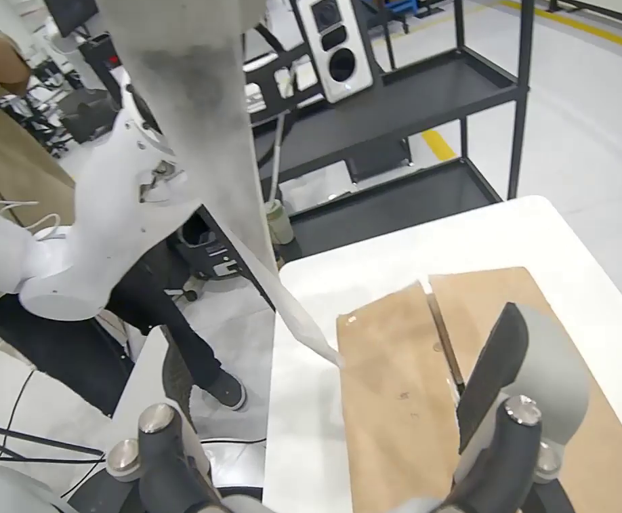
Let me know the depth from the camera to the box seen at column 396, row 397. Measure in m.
0.309 metres.
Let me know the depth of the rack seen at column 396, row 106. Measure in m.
0.834 metres.
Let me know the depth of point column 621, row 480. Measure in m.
0.195 metres.
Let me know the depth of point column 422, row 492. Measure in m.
0.243 metres.
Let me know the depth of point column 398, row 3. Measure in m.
3.490 metres.
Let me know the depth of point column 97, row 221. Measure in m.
0.382 metres.
